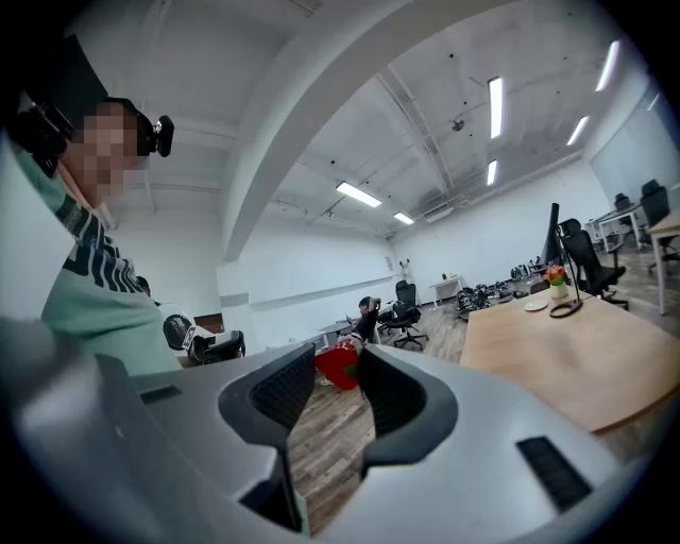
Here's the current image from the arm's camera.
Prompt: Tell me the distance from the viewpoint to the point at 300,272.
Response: 3.216 metres

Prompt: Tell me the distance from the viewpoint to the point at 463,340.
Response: 2.044 metres

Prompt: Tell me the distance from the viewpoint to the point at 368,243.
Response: 5.340 metres

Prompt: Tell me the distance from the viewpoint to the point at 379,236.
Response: 6.135 metres

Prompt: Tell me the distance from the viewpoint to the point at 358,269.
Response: 4.569 metres

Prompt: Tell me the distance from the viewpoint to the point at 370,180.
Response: 3.269 metres

